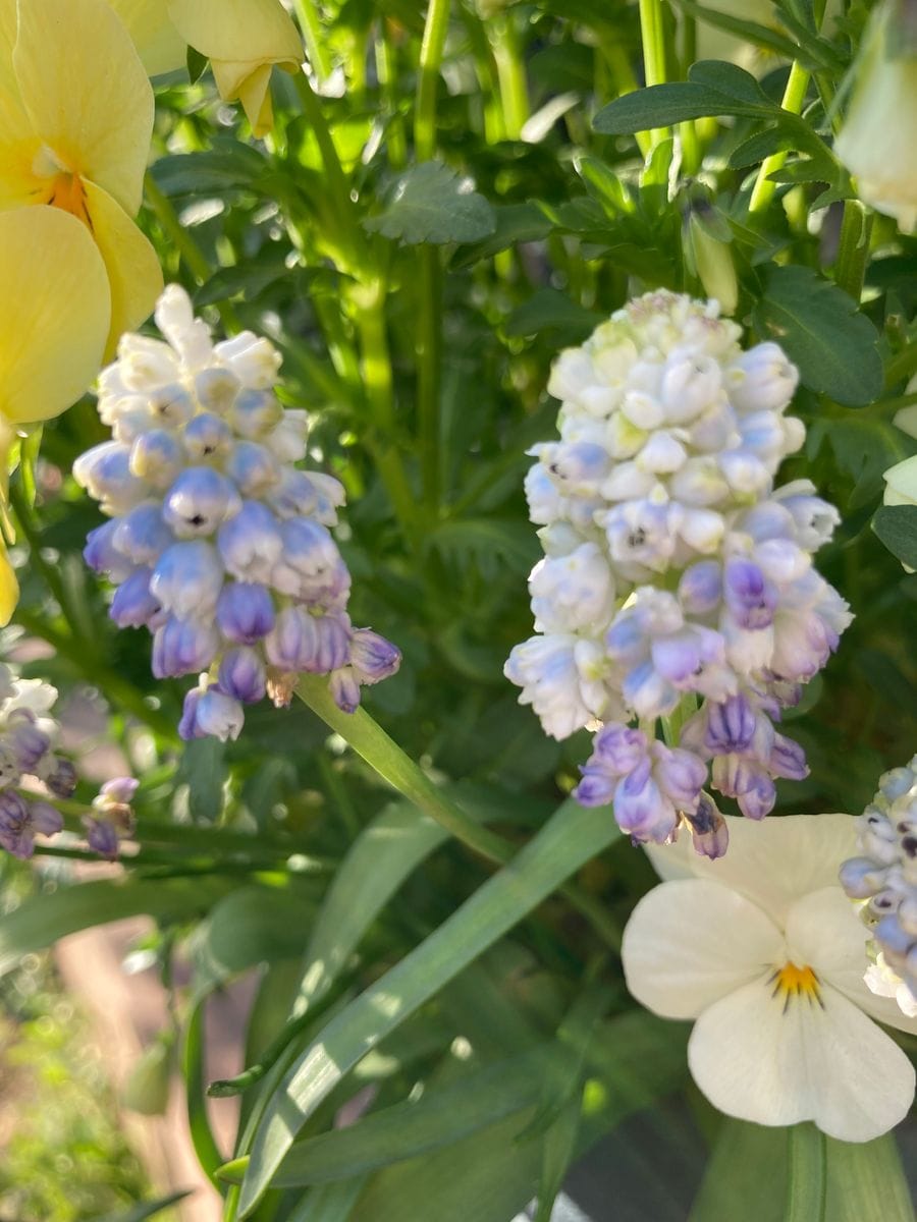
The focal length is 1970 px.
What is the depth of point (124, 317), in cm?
19.6
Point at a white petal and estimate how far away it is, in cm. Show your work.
Pixel: (781, 857)
Edges: (698, 876), (856, 839)
Span in the image = sqrt((856 - 698)**2 + (876 - 839)**2) = 162 px
Real span ~ 1.7 cm
Distance = focal length * real span / span in the image = 1970 * 1.7 / 162 = 20.7 cm
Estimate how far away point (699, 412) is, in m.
0.153
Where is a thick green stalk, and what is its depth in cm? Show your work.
Pixel: (433, 795)
Edges: (295, 688), (618, 940)
Span in the image = sqrt((618 - 295)**2 + (940 - 688)**2) = 410 px
Real span ~ 3.9 cm
Distance = focal length * real span / span in the image = 1970 * 3.9 / 410 = 18.7 cm
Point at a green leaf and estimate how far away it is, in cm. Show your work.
Pixel: (423, 978)
Edges: (244, 1186), (603, 809)
Span in the image = sqrt((603 - 244)**2 + (1186 - 809)**2) = 521 px
Real span ~ 5.5 cm
Distance = focal length * real span / span in the image = 1970 * 5.5 / 521 = 20.8 cm
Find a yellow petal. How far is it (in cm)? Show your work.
Pixel: (123, 264)
Edges: (96, 183), (137, 325)
Span in the image = sqrt((137 - 96)**2 + (325 - 183)**2) = 148 px
Real span ~ 1.5 cm
Distance = focal length * real span / span in the image = 1970 * 1.5 / 148 = 20.0 cm
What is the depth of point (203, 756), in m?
0.231
